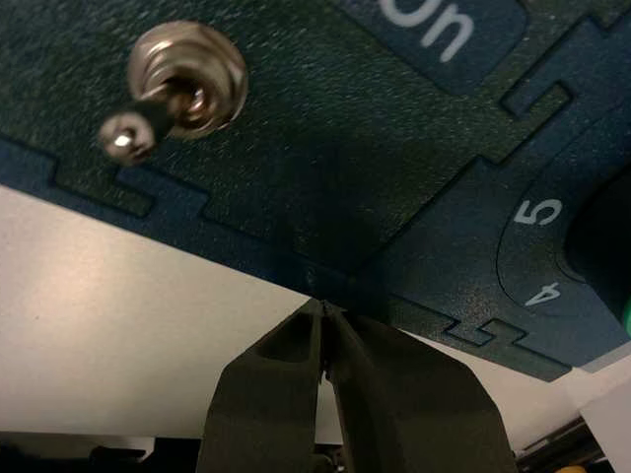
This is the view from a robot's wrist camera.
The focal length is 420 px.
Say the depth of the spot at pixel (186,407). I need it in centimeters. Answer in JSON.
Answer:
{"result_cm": 30.4}
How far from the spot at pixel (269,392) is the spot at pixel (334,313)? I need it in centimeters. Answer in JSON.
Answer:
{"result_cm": 4.5}
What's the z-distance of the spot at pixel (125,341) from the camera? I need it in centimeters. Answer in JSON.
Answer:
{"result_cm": 24.0}
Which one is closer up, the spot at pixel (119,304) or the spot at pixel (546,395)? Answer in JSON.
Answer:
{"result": "spot at pixel (119,304)"}
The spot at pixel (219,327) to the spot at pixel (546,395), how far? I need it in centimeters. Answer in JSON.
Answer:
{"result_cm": 30.9}
